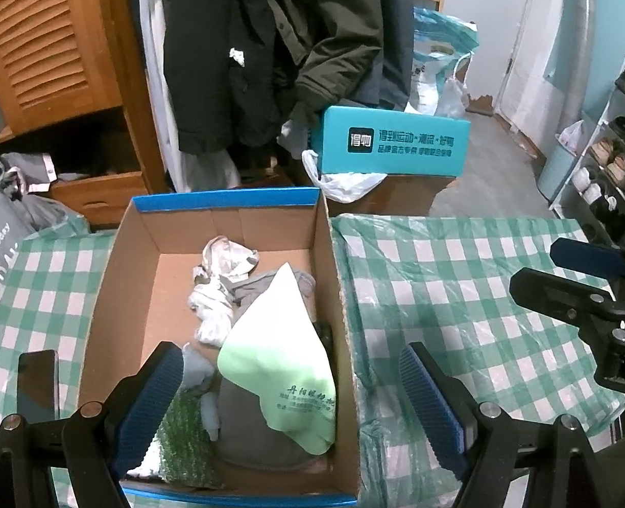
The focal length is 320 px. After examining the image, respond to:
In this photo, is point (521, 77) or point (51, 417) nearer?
point (51, 417)

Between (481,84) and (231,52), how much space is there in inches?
67.67

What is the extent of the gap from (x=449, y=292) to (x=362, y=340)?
160mm

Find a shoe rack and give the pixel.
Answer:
(623, 144)

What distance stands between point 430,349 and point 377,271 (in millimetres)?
126

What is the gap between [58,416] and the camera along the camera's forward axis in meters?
0.26

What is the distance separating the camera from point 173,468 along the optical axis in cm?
19.9

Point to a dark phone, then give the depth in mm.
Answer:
[36,385], 265 mm

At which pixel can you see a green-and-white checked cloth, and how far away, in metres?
(455, 293), 0.418 metres

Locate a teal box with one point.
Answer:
[393,144]

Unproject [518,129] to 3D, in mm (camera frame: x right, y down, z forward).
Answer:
(1301, -778, 1540)

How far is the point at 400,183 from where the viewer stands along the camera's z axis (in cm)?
67.7

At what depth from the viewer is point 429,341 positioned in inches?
14.48

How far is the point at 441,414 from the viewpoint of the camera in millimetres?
75

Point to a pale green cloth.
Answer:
[286, 354]

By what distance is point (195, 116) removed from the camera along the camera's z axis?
1.770 feet

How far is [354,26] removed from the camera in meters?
0.44

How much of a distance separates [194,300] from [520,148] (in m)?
1.90

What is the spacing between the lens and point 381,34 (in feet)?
1.46

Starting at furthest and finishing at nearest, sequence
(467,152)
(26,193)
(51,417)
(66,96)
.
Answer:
(467,152) > (26,193) > (66,96) > (51,417)

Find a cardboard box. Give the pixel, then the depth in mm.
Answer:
(210, 241), 374 mm

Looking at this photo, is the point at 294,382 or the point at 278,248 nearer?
the point at 294,382

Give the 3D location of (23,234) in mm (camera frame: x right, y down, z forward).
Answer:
(-552, -41, 410)
